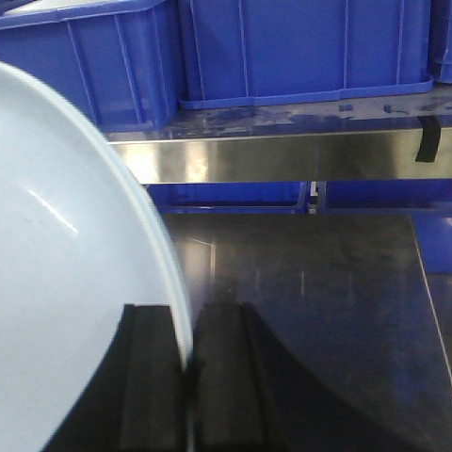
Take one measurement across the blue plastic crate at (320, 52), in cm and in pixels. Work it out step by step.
Actual size ≈ 32.4 cm
Opposite edges: (186, 54), (427, 52)
Apparent size = √((427 − 186)² + (54 − 52)²) = 241 px
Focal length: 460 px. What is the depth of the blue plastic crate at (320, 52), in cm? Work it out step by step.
Distance from the camera = focal length × actual size ÷ apparent size = 460 × 32.4 ÷ 241 = 61.8 cm
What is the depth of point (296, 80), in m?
0.67
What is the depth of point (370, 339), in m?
0.38
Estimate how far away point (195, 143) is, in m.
0.56
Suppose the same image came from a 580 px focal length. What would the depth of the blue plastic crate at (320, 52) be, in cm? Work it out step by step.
Distance from the camera = focal length × actual size ÷ apparent size = 580 × 32.4 ÷ 241 = 78.0 cm
